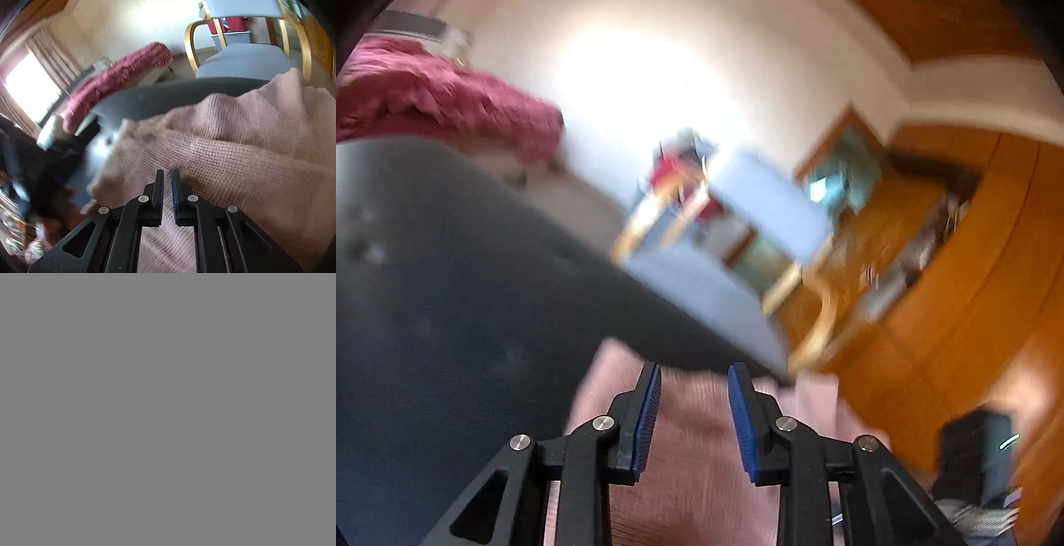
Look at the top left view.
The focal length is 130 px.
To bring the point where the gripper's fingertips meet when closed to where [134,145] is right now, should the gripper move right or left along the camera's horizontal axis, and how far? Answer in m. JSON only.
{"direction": "left", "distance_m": 0.042}

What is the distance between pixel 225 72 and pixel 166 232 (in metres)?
0.481

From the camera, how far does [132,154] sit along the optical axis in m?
0.158

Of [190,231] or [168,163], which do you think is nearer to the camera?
[190,231]

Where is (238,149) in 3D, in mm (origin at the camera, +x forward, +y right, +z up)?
(109, 69, -8)

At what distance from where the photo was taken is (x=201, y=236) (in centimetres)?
4.7

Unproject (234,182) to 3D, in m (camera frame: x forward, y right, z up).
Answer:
(0.097, 0.059, -0.036)

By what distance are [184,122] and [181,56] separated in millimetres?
2464

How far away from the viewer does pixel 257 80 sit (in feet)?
0.625

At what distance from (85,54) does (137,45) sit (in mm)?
1408

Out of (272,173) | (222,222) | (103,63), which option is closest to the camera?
(222,222)

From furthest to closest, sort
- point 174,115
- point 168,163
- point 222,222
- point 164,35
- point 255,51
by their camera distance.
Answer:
point 164,35
point 255,51
point 174,115
point 168,163
point 222,222

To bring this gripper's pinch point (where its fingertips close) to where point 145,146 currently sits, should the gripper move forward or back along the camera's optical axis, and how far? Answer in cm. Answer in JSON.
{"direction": "forward", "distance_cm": 2.6}

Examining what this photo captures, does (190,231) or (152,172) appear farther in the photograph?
(152,172)

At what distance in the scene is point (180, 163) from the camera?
0.418 ft

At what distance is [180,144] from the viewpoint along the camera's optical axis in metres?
0.137

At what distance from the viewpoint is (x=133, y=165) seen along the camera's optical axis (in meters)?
0.150

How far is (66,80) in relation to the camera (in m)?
2.044

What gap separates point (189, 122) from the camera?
157mm

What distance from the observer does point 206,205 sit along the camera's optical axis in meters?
0.068

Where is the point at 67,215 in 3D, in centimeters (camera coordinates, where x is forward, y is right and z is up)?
(10.7, -12.3, -9.4)

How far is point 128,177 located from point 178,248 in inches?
3.77

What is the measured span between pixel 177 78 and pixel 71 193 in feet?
5.348

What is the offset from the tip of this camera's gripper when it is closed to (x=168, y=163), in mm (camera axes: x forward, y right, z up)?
(4, 2, 13)

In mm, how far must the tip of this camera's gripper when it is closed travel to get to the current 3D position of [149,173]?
20

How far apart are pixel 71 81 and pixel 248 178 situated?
10.988ft

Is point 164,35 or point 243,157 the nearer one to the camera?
point 243,157
